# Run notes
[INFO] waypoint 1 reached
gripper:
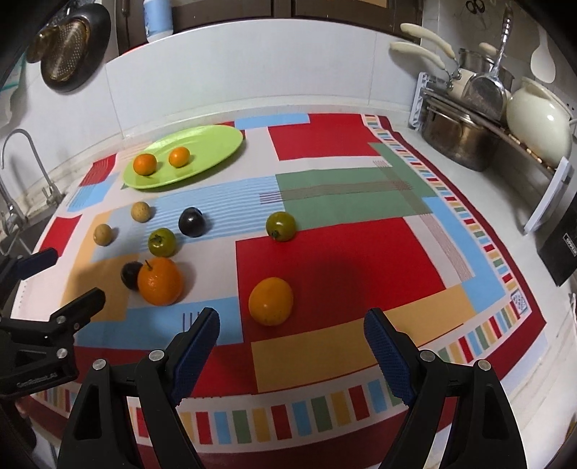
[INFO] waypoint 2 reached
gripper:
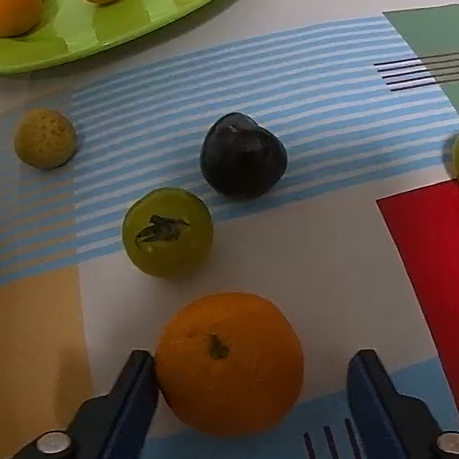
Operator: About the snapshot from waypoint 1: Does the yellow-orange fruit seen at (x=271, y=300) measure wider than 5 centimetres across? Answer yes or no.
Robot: No
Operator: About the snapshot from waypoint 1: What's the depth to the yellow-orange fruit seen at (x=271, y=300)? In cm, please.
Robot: Roughly 14.2 centimetres.
